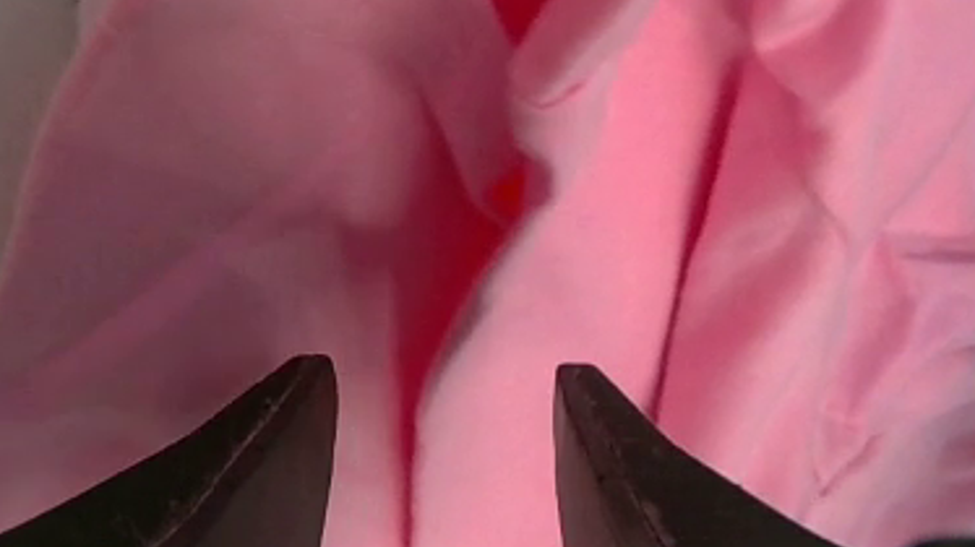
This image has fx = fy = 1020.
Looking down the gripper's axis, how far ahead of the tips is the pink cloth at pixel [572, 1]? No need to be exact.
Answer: The fingertips would draw even with the pink cloth at pixel [572, 1] after a forward move of 2 cm.
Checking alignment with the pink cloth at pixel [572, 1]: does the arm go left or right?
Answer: To center on the pink cloth at pixel [572, 1], the arm must translate right.
